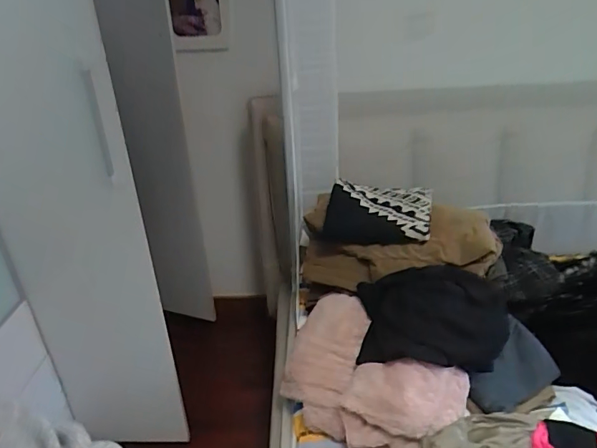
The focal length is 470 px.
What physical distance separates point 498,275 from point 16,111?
4.260 feet

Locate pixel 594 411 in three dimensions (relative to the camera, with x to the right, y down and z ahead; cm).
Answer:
(73.0, 46.4, 115.2)

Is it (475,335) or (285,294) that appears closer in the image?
(475,335)

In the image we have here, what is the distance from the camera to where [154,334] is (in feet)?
4.467

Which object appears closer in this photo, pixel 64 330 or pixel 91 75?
pixel 91 75

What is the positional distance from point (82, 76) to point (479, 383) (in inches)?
47.53

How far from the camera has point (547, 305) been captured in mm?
1345

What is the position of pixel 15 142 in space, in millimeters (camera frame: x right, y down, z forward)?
(-656, -188, 1082)

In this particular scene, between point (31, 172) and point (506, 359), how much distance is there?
52.02 inches

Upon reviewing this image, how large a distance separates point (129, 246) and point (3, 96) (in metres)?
0.439

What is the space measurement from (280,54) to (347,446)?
113.6cm

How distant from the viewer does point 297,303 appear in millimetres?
1643

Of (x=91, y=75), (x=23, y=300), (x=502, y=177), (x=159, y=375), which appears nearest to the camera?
(x=91, y=75)

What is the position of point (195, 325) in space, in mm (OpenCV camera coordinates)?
(-469, 459, 2118)

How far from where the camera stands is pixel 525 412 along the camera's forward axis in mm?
1148

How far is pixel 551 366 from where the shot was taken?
1262 mm

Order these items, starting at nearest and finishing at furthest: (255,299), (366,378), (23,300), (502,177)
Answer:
(366,378), (23,300), (502,177), (255,299)

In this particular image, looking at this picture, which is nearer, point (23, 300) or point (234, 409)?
point (23, 300)

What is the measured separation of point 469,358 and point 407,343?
0.150 meters

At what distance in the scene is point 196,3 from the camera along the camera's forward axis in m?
1.508

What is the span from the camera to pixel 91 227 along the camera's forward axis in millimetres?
1185

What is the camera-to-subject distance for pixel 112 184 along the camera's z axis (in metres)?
1.096

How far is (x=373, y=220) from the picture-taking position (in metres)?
1.368
